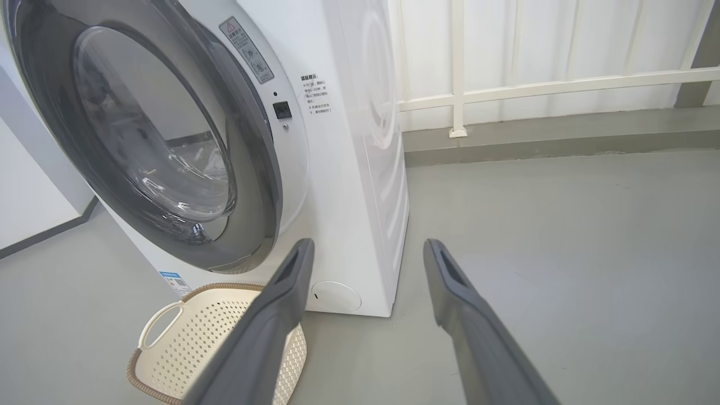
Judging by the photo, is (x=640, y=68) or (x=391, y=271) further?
(x=640, y=68)

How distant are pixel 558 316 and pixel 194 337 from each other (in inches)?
27.38

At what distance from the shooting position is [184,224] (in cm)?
46.8

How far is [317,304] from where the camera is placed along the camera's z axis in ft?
1.81

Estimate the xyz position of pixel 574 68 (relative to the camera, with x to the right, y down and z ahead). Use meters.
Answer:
(0.704, -0.442, 0.878)

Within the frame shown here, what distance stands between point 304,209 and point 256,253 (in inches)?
4.12

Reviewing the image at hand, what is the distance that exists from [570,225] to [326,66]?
0.68 m

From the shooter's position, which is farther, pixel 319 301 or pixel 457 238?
pixel 457 238

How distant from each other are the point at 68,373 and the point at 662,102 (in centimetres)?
190.8

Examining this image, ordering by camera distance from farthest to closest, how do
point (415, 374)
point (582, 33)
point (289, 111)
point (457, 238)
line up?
point (582, 33) > point (457, 238) > point (415, 374) > point (289, 111)

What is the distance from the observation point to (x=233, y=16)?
305mm

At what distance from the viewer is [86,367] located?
1.922 feet

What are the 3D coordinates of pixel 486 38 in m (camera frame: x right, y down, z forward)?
(0.411, -0.538, 0.882)

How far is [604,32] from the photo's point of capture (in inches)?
31.74

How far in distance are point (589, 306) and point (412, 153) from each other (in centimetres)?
68.1

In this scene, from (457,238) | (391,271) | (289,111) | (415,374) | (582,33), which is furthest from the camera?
(582,33)

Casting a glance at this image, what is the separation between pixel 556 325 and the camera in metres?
0.46

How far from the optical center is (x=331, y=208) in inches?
16.03

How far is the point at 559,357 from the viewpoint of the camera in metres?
0.42

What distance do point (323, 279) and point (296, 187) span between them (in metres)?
0.19

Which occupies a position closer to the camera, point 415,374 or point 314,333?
point 415,374

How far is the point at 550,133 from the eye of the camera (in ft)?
3.06

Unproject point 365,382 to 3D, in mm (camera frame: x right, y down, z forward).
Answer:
(8, 301, 454)
